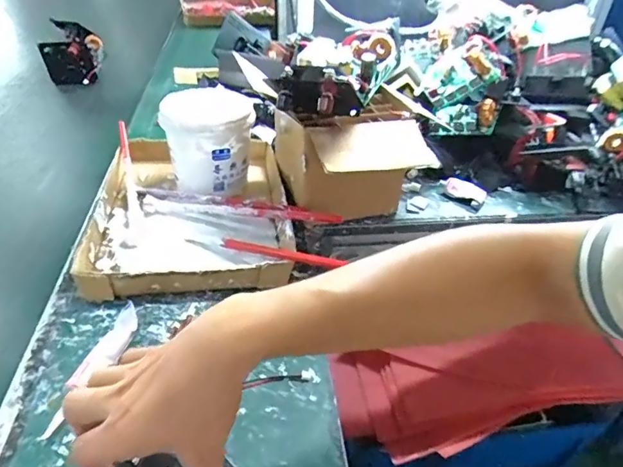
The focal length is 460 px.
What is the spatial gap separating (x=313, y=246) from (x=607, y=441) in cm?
92.9

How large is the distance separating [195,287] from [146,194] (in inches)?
7.70

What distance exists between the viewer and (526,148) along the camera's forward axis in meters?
0.69

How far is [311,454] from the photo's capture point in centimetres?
37.8

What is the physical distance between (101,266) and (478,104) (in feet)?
1.92

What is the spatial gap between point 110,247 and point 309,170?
25.9 cm

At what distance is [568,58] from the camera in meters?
0.75

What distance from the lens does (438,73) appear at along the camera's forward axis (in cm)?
78.3

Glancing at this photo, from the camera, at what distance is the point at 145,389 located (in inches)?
10.60

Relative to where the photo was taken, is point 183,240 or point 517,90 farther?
point 517,90

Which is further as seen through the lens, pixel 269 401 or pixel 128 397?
pixel 269 401

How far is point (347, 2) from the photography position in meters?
1.12

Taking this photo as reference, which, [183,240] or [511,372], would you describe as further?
[511,372]

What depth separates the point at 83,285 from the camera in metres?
0.48

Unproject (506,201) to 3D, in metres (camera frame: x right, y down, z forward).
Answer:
(0.286, -0.047, 0.677)

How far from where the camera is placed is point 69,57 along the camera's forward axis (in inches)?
39.91

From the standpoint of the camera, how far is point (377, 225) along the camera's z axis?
633 millimetres

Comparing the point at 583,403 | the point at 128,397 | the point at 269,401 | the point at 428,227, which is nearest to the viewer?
the point at 128,397

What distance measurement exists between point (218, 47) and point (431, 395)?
0.80m

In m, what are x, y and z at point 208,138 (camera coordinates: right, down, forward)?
(-0.135, -0.125, 0.603)

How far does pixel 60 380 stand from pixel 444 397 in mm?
727

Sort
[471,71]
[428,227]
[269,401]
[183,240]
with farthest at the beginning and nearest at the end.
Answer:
[471,71] > [428,227] > [183,240] > [269,401]

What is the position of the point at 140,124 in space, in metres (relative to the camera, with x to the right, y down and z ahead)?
(-0.315, -0.200, 0.849)
